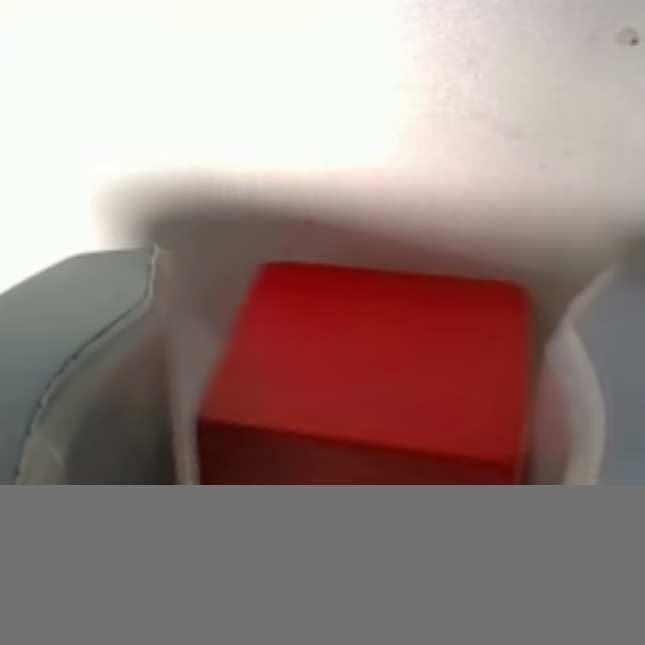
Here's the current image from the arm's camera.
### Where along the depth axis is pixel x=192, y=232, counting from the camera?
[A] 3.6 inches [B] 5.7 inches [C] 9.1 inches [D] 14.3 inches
[B] 5.7 inches

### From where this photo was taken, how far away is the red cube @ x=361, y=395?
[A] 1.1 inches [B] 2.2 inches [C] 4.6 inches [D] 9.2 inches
[C] 4.6 inches

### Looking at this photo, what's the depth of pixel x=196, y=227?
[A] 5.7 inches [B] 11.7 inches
[A] 5.7 inches

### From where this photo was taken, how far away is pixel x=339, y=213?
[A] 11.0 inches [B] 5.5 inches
[B] 5.5 inches

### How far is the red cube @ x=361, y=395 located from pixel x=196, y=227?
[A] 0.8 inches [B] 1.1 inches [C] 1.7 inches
[C] 1.7 inches

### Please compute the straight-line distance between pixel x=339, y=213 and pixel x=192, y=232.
0.9 inches

